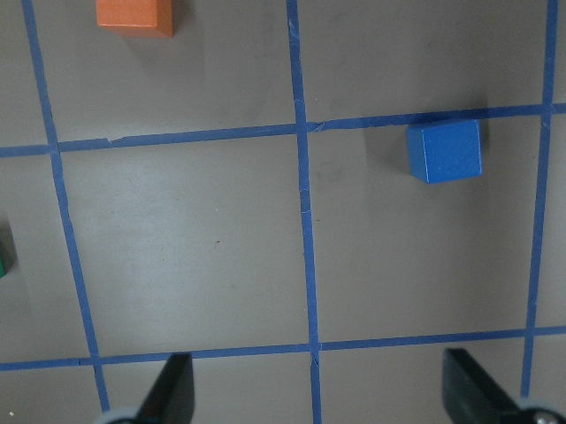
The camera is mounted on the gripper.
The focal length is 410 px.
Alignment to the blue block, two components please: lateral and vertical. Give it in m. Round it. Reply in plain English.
Go 0.12 m to the right and 0.09 m up.
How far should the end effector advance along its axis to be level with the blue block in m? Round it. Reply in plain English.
0.20 m from the fingertips.
